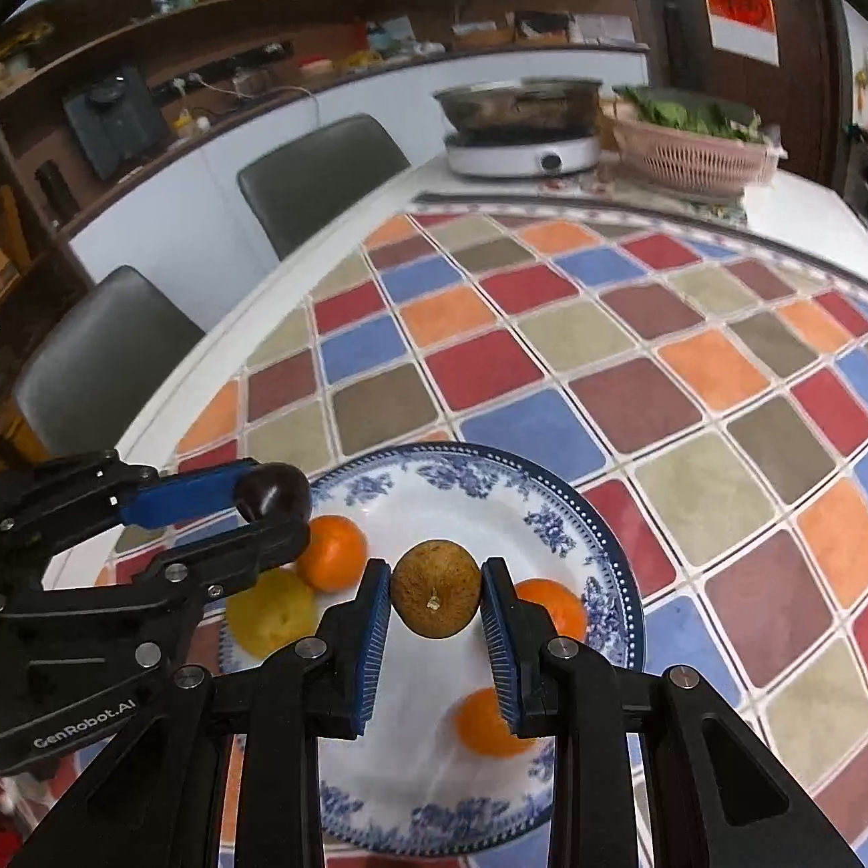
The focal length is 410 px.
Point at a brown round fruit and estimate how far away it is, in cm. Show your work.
Position in the image: (435, 587)
Edge pixels: (436, 539), (436, 639)
Size in the image = 639 - 539 = 100 px
True size: about 2.9 cm
Distance = focal length * true size / size in the image = 410 * 2.9 / 100 = 11.9 cm
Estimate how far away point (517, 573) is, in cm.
19.5
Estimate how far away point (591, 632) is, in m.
0.164
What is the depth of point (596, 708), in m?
0.058
